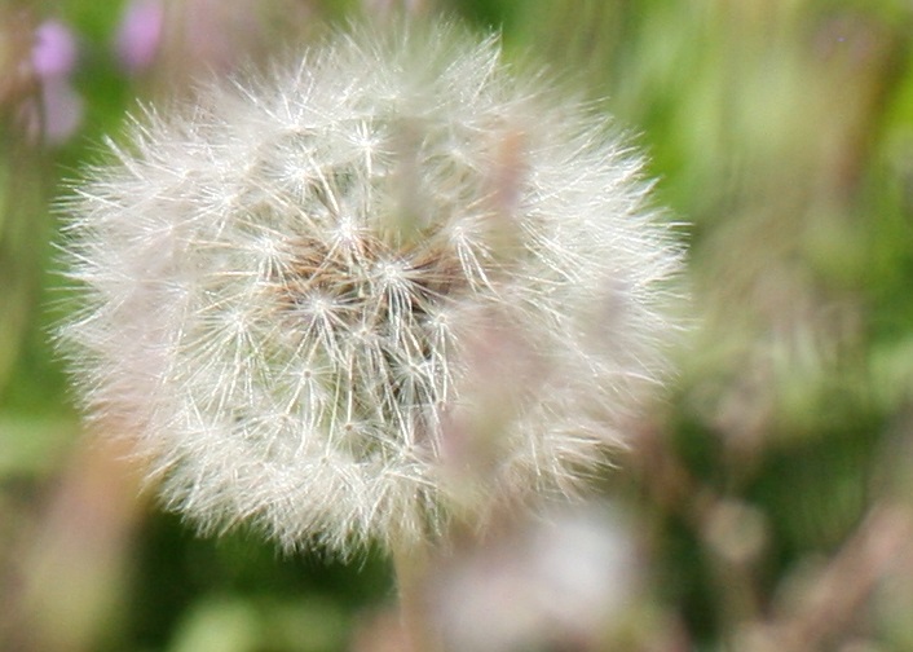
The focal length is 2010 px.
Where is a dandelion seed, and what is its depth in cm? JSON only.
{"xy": [371, 290], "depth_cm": 14.0}
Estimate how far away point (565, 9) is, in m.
0.16
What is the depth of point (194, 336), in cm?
14.3
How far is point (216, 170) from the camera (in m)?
0.15
